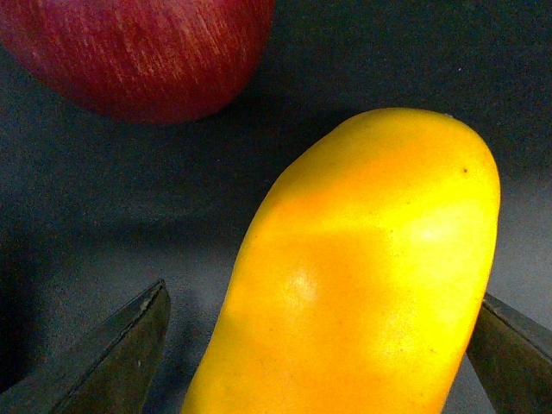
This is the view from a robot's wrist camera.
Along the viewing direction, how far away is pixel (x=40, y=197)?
The depth is 5.1 in.
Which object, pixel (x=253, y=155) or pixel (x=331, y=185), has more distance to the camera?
Pixel (x=253, y=155) is further.
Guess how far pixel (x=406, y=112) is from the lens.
3.4 in from the camera.
